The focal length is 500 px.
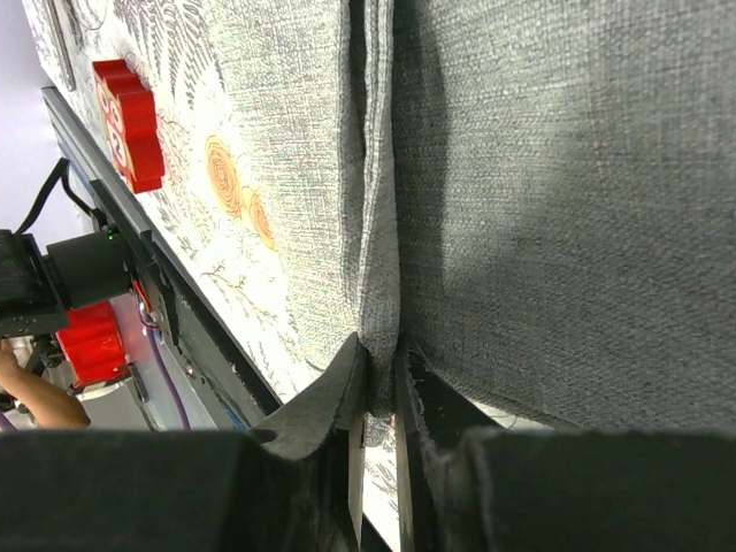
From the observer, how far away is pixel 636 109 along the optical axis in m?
0.080

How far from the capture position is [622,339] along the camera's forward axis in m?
0.096

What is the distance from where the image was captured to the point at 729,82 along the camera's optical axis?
6.9cm

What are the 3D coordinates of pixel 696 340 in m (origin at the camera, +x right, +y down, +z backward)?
(0.057, 0.011, -0.084)

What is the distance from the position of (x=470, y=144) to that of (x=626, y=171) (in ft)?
0.116

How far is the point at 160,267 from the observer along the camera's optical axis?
0.411 metres

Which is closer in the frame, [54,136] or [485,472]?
[485,472]

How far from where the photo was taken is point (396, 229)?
0.427 ft

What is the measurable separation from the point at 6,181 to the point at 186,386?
40.9 cm

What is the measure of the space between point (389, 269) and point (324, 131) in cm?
4.3

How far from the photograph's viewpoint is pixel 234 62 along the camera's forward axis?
170 mm

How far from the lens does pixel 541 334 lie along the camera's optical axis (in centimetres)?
11.2

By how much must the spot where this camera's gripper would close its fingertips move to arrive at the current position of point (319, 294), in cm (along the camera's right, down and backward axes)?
(-2.1, -1.3, -3.0)

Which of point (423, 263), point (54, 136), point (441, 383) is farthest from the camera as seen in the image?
point (54, 136)

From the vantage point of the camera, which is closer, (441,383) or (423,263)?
(441,383)

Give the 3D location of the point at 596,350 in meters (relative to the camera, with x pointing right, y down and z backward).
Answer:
(0.048, 0.015, -0.102)

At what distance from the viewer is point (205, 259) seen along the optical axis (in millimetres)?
311

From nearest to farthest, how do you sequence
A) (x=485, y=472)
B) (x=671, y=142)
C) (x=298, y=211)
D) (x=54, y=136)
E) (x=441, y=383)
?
1. (x=485, y=472)
2. (x=671, y=142)
3. (x=441, y=383)
4. (x=298, y=211)
5. (x=54, y=136)

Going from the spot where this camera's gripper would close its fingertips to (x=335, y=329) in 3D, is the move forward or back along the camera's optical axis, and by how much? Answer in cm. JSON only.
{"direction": "forward", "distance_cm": 2.8}

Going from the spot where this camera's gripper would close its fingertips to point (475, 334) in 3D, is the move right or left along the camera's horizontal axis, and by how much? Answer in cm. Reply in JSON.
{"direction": "right", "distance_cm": 2.4}

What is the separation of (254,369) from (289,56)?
234 millimetres

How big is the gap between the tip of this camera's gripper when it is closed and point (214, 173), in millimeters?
144

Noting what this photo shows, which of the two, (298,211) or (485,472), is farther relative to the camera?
(298,211)

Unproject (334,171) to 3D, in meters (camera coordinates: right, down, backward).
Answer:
(-0.010, -0.030, -0.143)

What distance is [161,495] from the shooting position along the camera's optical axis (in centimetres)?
3.1

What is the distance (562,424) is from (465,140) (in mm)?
70
